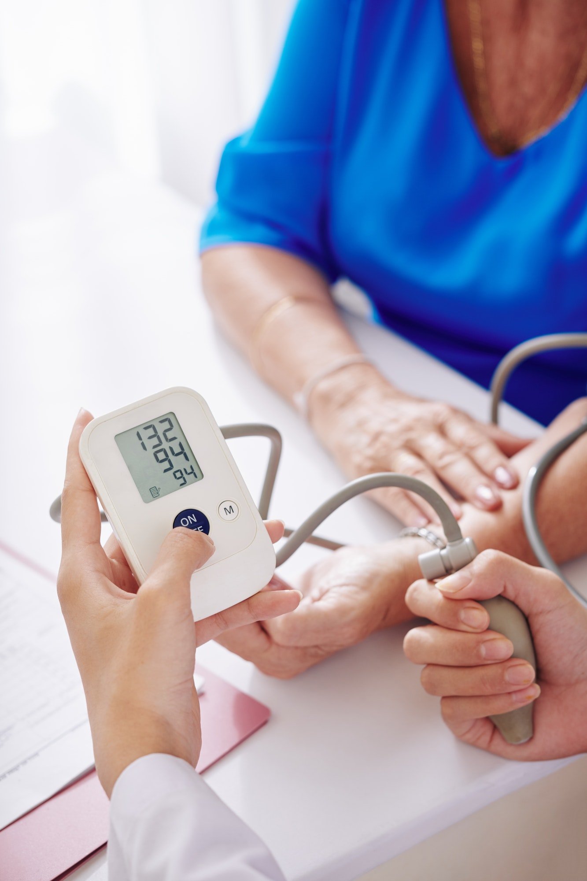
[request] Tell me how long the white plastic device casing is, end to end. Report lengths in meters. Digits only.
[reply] 0.12
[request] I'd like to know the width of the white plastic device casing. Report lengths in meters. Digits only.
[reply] 0.07
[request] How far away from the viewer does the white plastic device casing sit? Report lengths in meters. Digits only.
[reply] 0.60
